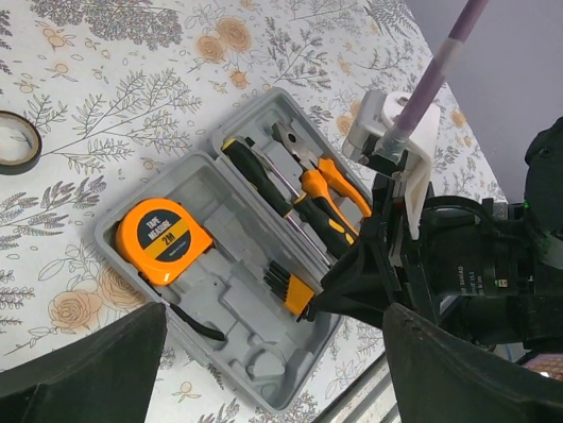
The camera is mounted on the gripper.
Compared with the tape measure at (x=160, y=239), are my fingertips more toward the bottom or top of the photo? Bottom
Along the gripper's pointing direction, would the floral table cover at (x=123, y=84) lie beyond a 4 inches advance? Yes
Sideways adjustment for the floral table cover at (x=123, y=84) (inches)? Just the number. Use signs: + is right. -5.1
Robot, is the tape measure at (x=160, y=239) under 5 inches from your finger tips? No
